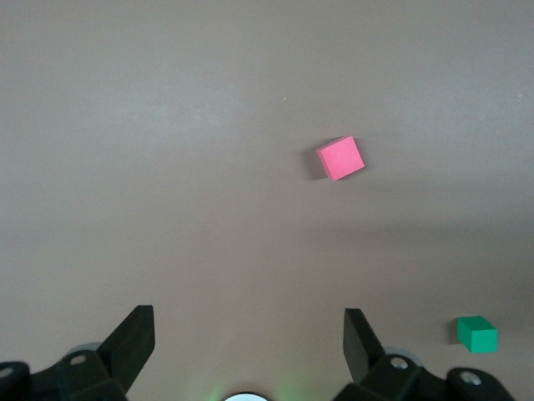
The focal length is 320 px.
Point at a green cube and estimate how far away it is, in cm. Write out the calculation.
Position in the image: (478, 332)
Edges: (476, 316), (476, 352)
Apparent size = 352 - 316 = 36 px
True size ≈ 7.2 cm
Depth = focal length × true size / apparent size = 320 × 7.2 / 36 = 64.0 cm
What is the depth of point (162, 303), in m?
0.687
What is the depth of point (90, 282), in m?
0.682
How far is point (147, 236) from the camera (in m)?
0.661
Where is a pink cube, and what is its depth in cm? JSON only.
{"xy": [340, 157], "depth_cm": 56.3}
